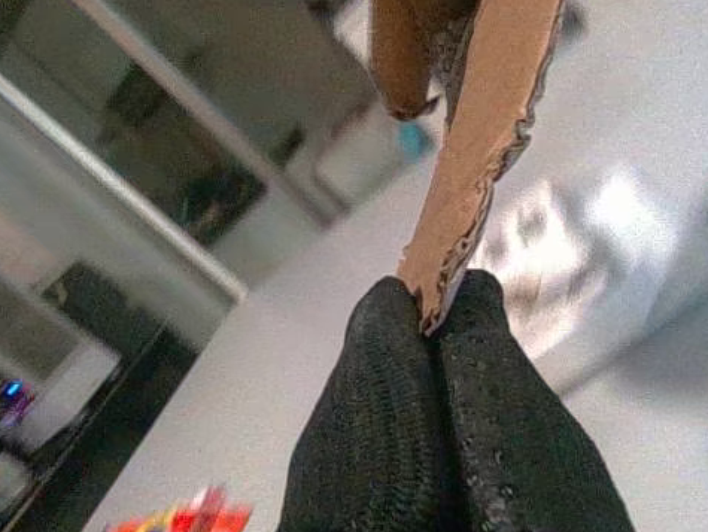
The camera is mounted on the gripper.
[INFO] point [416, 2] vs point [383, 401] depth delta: 83mm
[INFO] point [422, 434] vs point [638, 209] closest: point [422, 434]
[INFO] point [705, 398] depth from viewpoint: 181mm
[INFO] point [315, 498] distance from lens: 62mm
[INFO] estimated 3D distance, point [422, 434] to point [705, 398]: 158mm
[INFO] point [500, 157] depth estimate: 79mm
